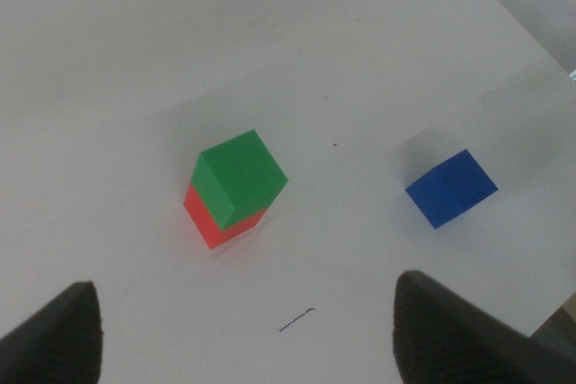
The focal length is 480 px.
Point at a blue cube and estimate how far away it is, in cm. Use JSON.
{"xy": [451, 187], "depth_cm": 44.5}
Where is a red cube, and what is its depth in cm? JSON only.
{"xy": [203, 218], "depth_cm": 40.2}
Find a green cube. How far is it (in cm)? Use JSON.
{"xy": [237, 175], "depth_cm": 35.0}
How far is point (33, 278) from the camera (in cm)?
38.7
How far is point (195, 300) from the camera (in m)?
0.405
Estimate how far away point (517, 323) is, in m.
0.454
